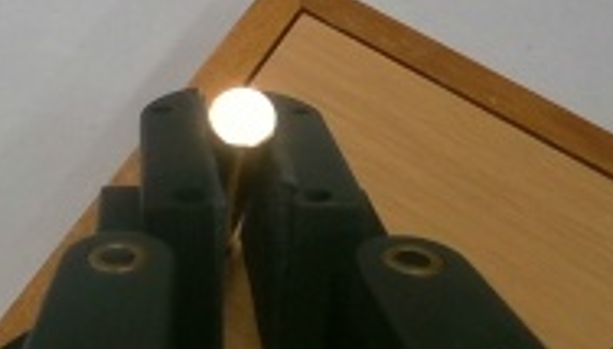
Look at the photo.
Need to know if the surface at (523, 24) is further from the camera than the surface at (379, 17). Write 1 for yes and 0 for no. 1
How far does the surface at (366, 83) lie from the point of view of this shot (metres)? 0.136
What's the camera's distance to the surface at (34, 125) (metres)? 0.139
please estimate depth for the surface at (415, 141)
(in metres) 0.135
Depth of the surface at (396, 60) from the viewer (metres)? 0.139
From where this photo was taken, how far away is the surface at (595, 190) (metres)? 0.141
